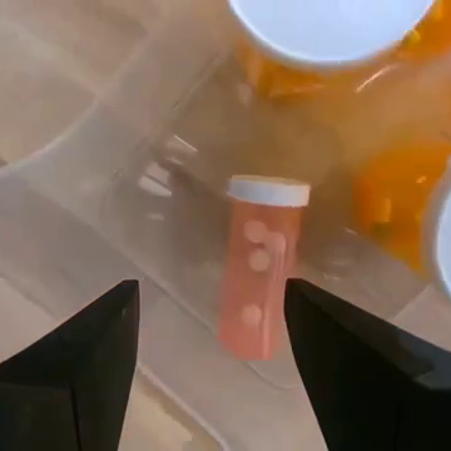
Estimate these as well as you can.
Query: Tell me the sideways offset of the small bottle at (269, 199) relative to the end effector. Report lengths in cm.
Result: Something like 1.9 centimetres to the right.
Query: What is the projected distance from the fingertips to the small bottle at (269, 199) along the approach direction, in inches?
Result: 1.3 inches along the approach axis.
